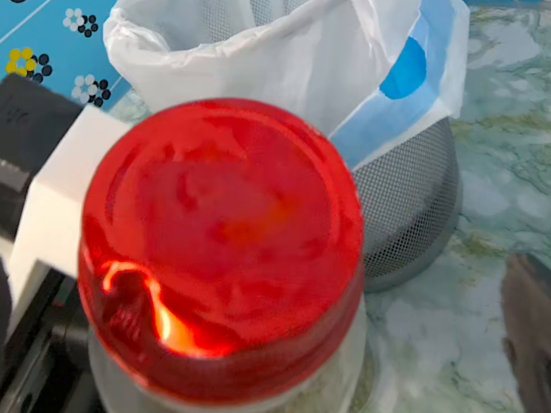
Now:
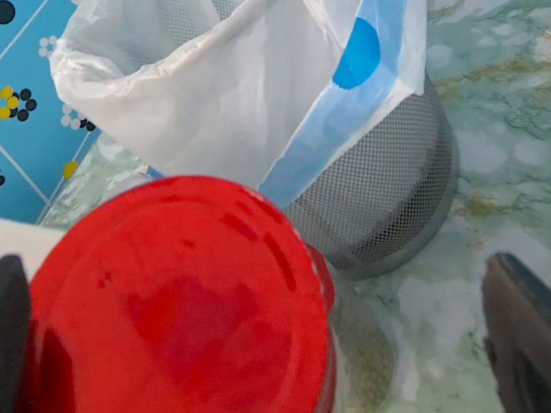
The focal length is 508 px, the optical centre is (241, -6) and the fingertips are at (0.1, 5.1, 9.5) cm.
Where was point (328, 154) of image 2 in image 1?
[359, 158]
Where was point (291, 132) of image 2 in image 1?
[330, 130]
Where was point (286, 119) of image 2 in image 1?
[322, 119]
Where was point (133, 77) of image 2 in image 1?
[190, 53]
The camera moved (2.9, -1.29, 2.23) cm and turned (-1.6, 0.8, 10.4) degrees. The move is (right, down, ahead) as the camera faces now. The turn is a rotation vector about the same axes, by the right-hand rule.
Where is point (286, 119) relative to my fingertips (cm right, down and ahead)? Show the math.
In image 1: (322, 119)
Lens distortion: small
Without the rotation = (322, 119) rotated by (1.6, -0.8, -10.4) degrees = (334, 88)
Shift in x = 334 - 286 = 48 px
Pixels from centre = 334 - 241 = 93 px
Depth = (focal length · move right - pixels from centre · move ahead) / shift = (508 · 2.9 - 93 · 2.23) / 48 = (1473.2 - 207.39) / 48 = 1265.81 / 48 = 26.4 cm
Right of the camera ≈ 2.3 cm
Down from the camera ≈ 6.0 cm
Offset = (right, down, depth) - fingertips = (2.3, 6.0, 26.4) - (0.1, 5.1, 9.5) = (2.2, 0.9, 16.9) cm
Between the fingers? no
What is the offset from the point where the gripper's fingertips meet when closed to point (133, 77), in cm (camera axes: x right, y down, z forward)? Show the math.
In image 1: (190, 53)
Lens distortion: small
Without the rotation = (190, 53) rotated by (1.6, -0.8, -10.4) degrees = (193, 48)
Shift in x = 193 - 133 = 60 px
Pixels from centre = 193 - 241 = -48 px
Depth = (focal length · move right - pixels from centre · move ahead) / shift = (508 · 2.9 - (-48) · 2.23) / 60 = (1473.2 - (-107.04)) / 60 = 1580.24 / 60 = 26.3 cm
Right of the camera ≈ -5.6 cm
Down from the camera ≈ 4.0 cm
Offset = (right, down, depth) - fingertips = (-5.6, 4.0, 26.3) - (0.1, 5.1, 9.5) = (-5.7, -1.1, 16.8) cm
Between the fingers? no
